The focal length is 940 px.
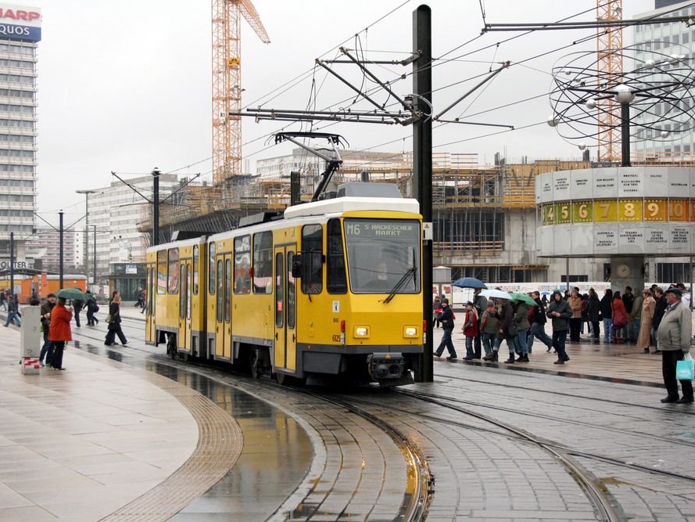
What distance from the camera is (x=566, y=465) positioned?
9.43 metres

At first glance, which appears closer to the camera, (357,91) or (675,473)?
(675,473)

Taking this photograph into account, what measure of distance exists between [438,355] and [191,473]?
16.5 m

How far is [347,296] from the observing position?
15.4 metres

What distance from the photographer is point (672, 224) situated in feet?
97.6

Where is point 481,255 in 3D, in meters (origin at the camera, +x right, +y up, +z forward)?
(10.78, 0.44, 75.78)

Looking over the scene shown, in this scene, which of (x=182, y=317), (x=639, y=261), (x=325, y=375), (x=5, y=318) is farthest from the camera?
(x=5, y=318)

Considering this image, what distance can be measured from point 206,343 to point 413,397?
7864 mm

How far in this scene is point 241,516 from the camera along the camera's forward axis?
7.36 metres

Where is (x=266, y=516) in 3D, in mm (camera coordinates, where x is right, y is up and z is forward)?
(-632, -2006, 7362)

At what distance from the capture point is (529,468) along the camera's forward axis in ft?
30.6

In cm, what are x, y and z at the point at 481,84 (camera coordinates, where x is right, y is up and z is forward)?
(277, 363, 1933)

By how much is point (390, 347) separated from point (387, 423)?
296 cm

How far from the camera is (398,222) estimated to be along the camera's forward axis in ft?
52.7

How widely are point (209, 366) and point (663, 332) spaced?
1270 centimetres

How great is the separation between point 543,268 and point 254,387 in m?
60.6

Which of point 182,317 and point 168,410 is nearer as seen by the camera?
point 168,410

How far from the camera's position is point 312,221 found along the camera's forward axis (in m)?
16.0

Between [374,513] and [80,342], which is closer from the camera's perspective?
[374,513]

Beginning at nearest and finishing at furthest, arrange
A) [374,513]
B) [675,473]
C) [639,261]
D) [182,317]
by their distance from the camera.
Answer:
[374,513], [675,473], [182,317], [639,261]

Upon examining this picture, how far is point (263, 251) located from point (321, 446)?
786 centimetres

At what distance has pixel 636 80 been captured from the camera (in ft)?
95.1

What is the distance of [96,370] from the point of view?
837 inches
